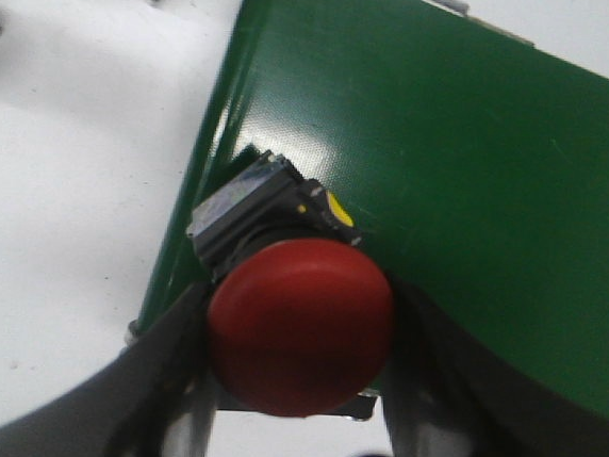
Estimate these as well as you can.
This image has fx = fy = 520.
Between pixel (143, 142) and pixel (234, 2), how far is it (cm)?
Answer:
They're about 7.9 cm apart.
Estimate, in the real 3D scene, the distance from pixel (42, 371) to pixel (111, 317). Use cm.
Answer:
Estimated: 4.1 cm.
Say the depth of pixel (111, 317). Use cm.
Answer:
That's 26.0 cm.
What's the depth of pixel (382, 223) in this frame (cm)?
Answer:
Looks like 20.5 cm.
